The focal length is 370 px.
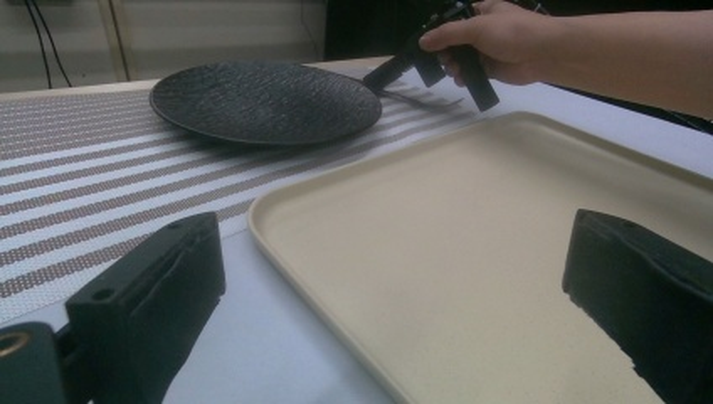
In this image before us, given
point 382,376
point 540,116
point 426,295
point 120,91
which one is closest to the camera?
point 382,376

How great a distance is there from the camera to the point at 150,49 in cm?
132.6

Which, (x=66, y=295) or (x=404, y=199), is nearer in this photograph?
(x=66, y=295)

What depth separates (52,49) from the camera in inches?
43.65

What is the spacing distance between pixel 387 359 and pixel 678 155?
0.449 m

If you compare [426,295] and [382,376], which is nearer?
[382,376]

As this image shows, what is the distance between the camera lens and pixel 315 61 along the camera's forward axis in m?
1.840

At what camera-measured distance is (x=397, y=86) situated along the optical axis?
0.488 metres

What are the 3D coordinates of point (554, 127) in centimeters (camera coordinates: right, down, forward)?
(22.7, -8.6, 41.7)

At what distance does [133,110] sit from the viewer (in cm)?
33.3

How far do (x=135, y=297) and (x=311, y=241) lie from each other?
0.522 ft

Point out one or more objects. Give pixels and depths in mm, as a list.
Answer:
- beige tray [471,221]: 255 mm

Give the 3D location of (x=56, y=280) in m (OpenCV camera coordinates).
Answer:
(-0.145, 0.037, 0.174)

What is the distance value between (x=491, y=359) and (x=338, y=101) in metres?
0.291

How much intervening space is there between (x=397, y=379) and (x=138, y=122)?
0.987 ft

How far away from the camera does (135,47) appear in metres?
1.289

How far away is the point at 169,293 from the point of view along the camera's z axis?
0.219 feet

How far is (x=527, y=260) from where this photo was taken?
228 mm
